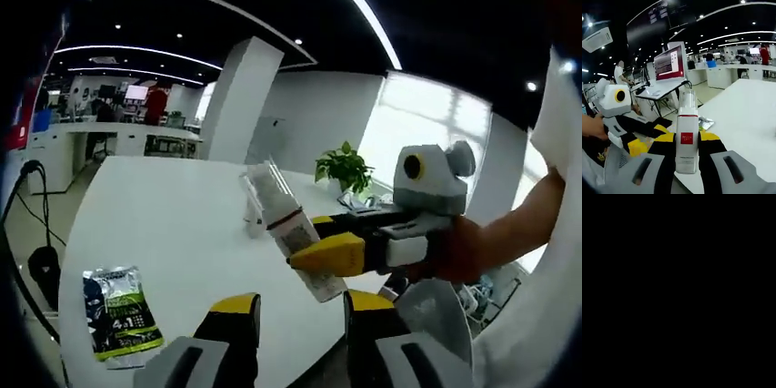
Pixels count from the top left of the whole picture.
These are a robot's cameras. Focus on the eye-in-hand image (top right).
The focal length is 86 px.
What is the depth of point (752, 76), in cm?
172.2
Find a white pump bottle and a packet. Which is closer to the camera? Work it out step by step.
White pump bottle: pixel (687, 121), depth: about 10.5 cm
Packet: pixel (705, 121), depth: about 40.8 cm
Compare the depths: 10.5 < 40.8
Closer: white pump bottle
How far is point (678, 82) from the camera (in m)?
0.53
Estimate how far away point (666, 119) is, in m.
1.82
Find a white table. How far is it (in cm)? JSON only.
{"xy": [747, 121], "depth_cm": 31.7}
